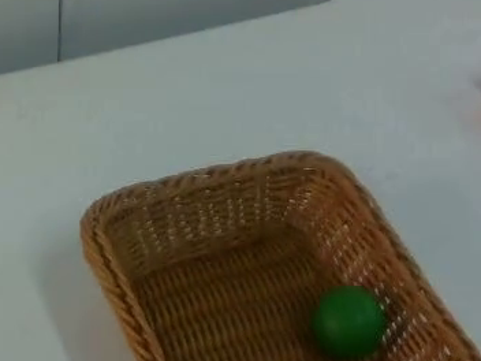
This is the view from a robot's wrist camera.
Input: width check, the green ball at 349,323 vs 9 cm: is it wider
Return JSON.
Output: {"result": false}
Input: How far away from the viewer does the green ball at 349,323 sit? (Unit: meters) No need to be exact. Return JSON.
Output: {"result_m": 0.51}
